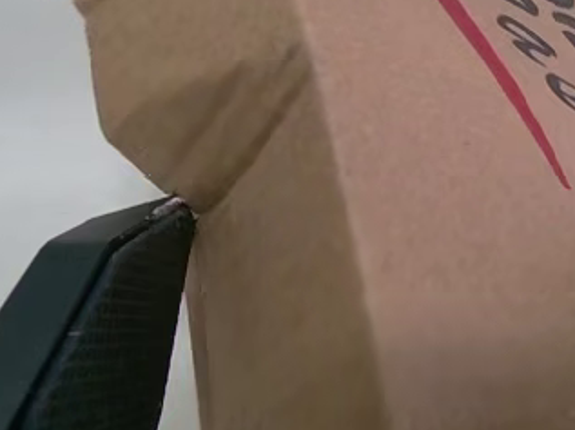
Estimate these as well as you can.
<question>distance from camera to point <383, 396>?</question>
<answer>7.1 centimeters.</answer>
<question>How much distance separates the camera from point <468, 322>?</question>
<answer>7.7 centimeters.</answer>
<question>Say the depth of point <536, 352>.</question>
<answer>7.9 centimeters.</answer>
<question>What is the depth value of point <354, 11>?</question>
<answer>9.6 centimeters.</answer>
